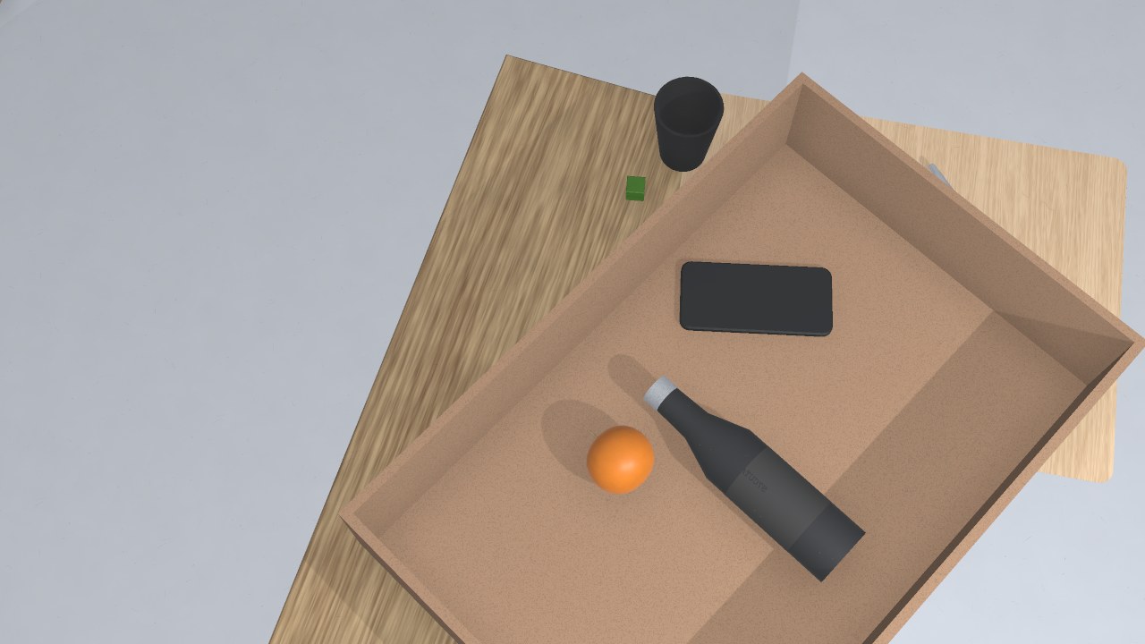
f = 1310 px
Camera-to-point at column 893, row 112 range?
I'd say 2.24 m.
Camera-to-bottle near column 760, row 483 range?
Maybe 1.17 m.
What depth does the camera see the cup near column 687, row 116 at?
Estimated at 1.35 m.
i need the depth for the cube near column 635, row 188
About 1.33 m.
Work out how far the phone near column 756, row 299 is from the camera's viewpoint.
It's roughly 1.29 m from the lens.
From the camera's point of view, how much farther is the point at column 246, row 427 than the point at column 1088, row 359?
My estimate is 0.81 m.
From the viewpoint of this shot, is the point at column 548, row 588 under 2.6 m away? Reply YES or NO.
YES
